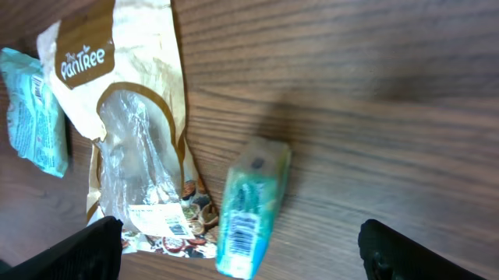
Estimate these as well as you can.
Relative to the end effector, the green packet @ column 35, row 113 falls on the left.
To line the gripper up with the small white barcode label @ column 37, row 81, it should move 21cm to the left and 2cm up.
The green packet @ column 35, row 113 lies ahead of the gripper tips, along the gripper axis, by 18cm.
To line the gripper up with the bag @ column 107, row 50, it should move 10cm to the left and 5cm up.
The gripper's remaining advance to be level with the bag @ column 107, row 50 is 11cm.
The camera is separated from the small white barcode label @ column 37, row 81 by 25cm.
